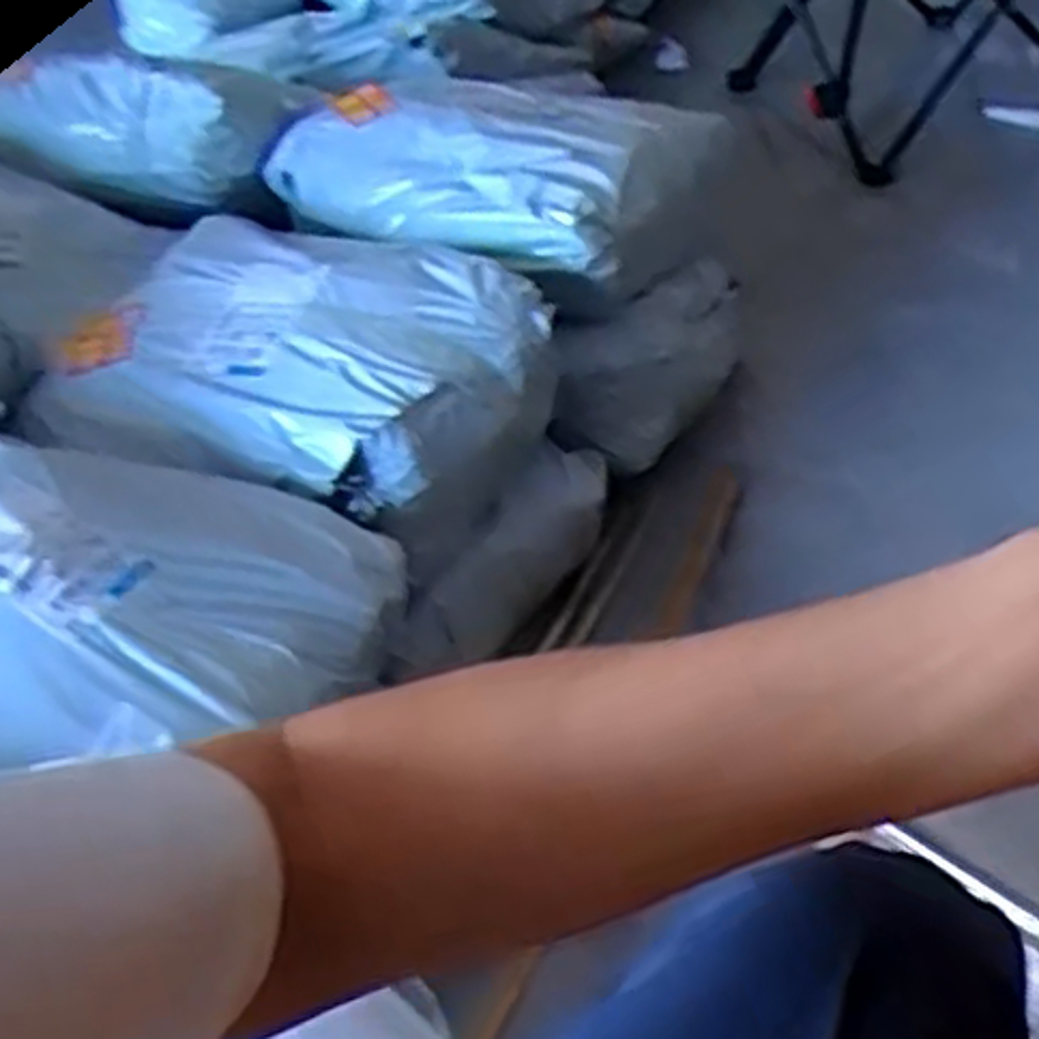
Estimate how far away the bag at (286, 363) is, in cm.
113.4
